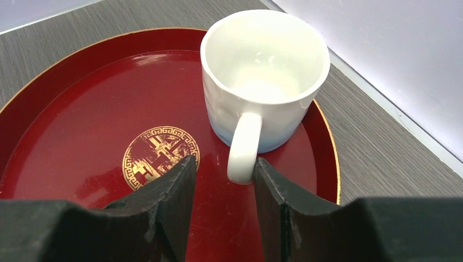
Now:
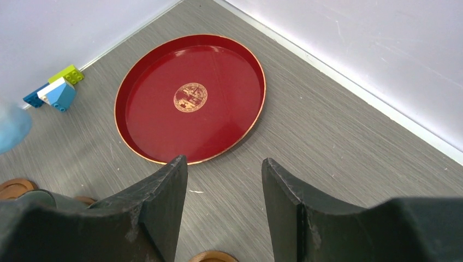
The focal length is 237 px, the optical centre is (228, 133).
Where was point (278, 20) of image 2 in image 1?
[359, 39]
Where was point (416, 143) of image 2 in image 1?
out of view
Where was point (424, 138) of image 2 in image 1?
out of view
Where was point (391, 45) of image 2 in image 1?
out of view
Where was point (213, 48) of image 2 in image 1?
hidden
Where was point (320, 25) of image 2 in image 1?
out of view
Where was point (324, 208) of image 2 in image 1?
on the gripper
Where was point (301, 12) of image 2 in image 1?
[437, 32]
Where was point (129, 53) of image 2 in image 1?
[66, 36]
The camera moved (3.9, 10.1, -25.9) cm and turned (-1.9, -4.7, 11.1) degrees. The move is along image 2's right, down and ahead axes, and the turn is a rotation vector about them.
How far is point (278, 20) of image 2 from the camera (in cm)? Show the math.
Same point in image 1: (359, 39)
Lens distortion: small
Corrected for the turn = (359, 39) rotated by (1.9, 4.7, -11.1) degrees = (365, -2)
Disparity in x = 365 - 278 = 87 px
Pixels from centre = 365 - 228 = 137 px
Depth = (focal length * move right - pixels from centre * move ahead) / disparity = (237 * 3.9 - 137 * (-25.9)) / 87 = (924.3 - (-3548.3)) / 87 = 4472.6 / 87 = 51.4 cm
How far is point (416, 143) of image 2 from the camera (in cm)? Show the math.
Same point in image 1: out of view, so can't triangulate
Estimated depth: about 37.5 cm
